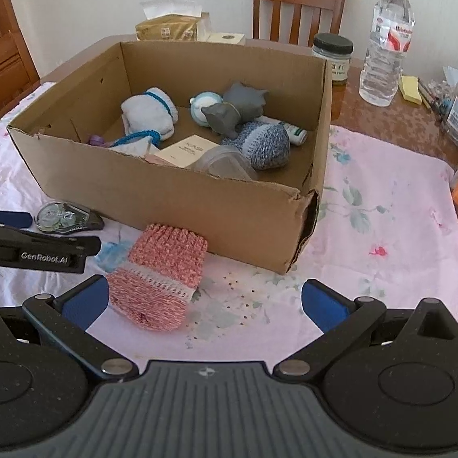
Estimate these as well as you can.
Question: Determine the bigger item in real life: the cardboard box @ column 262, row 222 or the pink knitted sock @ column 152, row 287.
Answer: cardboard box

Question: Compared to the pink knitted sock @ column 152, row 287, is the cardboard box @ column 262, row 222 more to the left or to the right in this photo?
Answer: right

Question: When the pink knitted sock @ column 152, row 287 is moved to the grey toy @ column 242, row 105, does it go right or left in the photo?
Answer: right

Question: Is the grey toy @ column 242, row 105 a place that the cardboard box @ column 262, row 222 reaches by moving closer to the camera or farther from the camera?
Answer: farther

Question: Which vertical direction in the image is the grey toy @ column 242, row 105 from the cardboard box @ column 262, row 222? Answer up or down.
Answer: up

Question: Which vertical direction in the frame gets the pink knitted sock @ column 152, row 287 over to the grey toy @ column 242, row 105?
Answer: up

